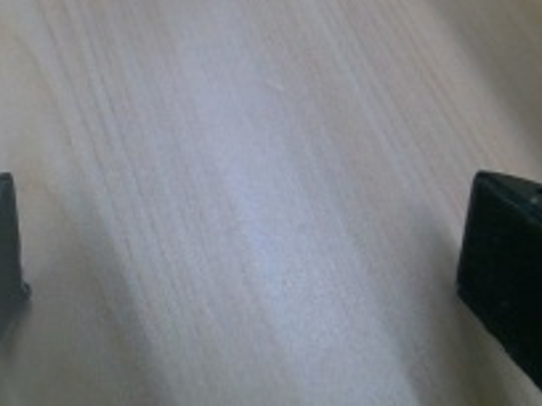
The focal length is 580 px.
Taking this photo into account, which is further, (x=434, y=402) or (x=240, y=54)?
(x=240, y=54)

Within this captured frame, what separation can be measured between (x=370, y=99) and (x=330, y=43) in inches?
0.67

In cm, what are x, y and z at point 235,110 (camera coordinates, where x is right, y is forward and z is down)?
(-0.8, 12.2, -2.0)

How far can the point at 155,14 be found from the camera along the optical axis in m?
0.13

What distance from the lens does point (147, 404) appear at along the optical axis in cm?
9.4

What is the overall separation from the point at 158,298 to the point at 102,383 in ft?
0.06

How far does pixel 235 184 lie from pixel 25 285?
44 mm

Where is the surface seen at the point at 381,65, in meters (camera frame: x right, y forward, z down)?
(0.024, 0.131, -0.031)

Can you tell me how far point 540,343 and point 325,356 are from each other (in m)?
0.03

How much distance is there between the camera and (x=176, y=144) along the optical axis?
116 millimetres

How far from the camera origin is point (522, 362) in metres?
0.08

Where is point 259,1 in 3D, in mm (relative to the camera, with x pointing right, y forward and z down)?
(-3, 136, -48)

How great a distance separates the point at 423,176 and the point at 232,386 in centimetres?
5.5

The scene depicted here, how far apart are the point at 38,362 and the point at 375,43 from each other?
9.7 cm

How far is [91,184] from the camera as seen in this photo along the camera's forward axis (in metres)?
0.11

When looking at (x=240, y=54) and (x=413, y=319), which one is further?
(x=240, y=54)

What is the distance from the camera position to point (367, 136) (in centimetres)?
12.2

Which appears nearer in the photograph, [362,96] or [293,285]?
[293,285]

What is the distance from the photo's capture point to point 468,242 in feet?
0.30

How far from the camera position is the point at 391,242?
11.2cm

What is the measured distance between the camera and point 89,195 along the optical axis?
109 millimetres
